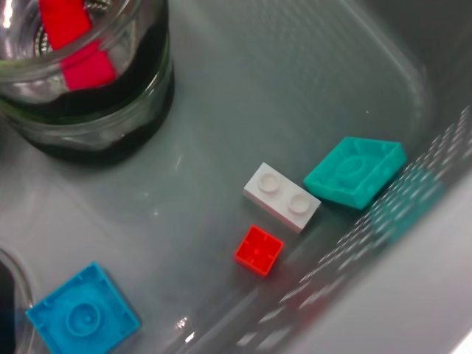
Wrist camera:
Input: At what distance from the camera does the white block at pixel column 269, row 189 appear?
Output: I'd say 7.9 in.
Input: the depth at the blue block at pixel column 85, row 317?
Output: I'd say 7.4 in.
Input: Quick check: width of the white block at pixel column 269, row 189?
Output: My estimate is 0.7 in.
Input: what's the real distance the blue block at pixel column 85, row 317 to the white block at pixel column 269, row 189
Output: My estimate is 3.7 in.
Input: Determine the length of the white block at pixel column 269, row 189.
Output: 1.2 in end to end.
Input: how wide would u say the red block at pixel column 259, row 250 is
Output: It's about 0.6 in across.
